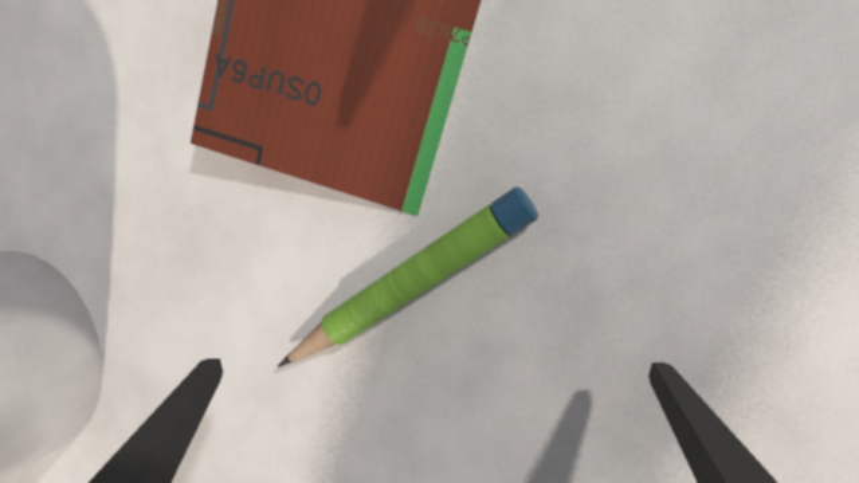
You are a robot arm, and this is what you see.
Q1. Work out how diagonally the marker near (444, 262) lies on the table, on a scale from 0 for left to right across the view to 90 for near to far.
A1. 34 degrees.

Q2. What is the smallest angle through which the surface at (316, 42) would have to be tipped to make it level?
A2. 9 degrees.

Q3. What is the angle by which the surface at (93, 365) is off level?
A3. 84 degrees.

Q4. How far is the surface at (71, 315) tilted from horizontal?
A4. 84 degrees.

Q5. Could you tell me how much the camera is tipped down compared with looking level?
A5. 71 degrees.

